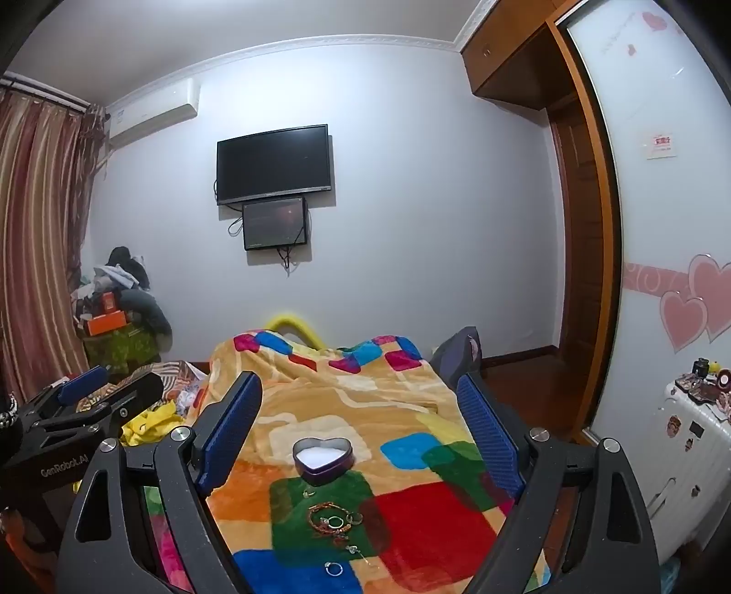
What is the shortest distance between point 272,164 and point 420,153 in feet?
3.01

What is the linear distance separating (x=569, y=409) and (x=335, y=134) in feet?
7.17

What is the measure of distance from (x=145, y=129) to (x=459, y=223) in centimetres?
241.0

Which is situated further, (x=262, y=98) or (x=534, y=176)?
(x=534, y=176)

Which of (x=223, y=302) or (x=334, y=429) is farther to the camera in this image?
(x=223, y=302)

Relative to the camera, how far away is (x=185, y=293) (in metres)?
1.67

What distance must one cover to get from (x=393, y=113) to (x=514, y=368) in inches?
77.80

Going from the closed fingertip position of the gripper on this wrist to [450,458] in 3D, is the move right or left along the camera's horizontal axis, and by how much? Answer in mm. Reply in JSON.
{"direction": "right", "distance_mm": 155}

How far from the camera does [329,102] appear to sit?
1487 millimetres

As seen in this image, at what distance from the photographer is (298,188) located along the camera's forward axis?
60.04 inches

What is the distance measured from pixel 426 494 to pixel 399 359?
65.6 cm

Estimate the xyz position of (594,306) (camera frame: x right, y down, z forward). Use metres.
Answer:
(1.600, 0.031, 1.400)

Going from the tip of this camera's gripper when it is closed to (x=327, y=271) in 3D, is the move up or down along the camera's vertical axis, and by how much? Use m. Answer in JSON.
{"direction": "up", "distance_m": 0.224}

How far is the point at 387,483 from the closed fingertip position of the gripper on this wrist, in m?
0.32

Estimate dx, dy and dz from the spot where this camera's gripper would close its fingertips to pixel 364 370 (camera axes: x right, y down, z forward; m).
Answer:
(0.027, 0.204, 0.844)

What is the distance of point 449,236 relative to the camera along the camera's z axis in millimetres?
1697

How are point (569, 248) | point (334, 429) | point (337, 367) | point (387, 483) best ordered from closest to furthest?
point (387, 483), point (334, 429), point (337, 367), point (569, 248)

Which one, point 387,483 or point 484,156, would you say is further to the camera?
point 484,156

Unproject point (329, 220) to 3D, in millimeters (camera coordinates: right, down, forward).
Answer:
(-162, -487, 1643)

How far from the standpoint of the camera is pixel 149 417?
66.7 centimetres

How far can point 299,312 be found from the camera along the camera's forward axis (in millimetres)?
1741

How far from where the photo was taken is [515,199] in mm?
1668

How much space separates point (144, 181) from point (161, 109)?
1.793ft

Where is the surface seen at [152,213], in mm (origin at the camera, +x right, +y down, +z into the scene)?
(-1446, -630, 1544)

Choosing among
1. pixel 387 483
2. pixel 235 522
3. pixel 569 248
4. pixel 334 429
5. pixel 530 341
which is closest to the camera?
pixel 235 522

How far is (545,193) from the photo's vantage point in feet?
5.46

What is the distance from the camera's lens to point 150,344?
5.227 feet
